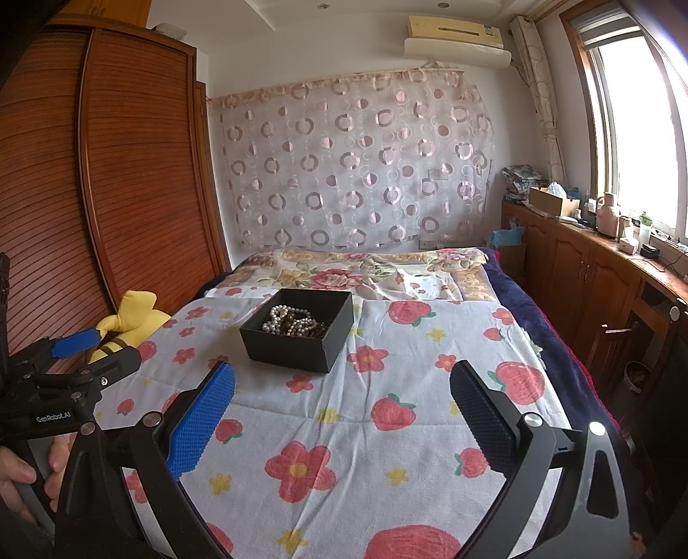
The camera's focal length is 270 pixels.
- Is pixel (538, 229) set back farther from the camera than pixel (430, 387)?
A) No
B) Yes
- B) Yes
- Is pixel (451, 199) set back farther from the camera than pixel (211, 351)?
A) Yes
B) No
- A) Yes
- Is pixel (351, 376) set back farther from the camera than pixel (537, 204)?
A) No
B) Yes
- A) No
